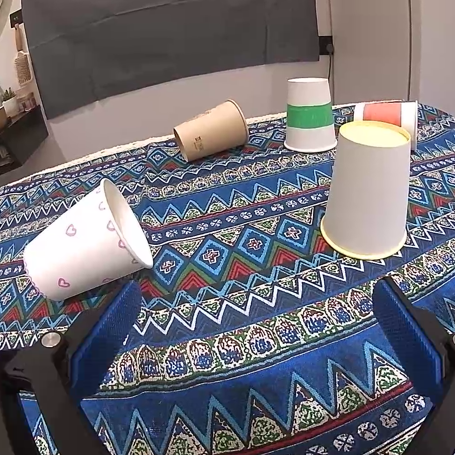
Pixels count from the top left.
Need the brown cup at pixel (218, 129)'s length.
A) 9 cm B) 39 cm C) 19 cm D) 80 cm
A
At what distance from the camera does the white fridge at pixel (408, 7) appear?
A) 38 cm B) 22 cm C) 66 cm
C
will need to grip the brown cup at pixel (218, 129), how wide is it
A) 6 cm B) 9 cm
A
